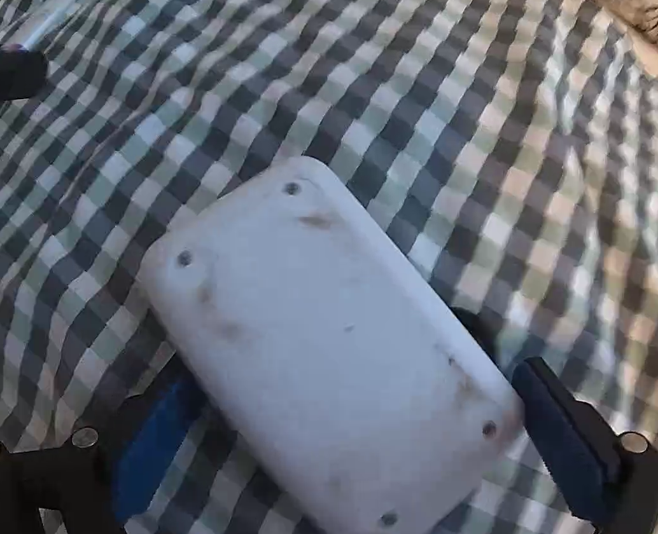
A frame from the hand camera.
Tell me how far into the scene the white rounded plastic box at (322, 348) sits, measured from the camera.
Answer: ~9 cm.
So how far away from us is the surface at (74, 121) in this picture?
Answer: ~14 cm.
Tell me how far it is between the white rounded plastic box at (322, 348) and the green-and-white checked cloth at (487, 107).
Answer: ~11 cm.
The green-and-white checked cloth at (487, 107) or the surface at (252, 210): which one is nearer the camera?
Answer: The surface at (252, 210).
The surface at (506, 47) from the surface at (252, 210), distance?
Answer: ~13 cm.
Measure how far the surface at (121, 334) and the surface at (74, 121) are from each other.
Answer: ~10 cm.
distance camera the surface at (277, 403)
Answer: ~9 cm.
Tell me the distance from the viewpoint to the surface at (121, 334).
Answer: ~11 cm.
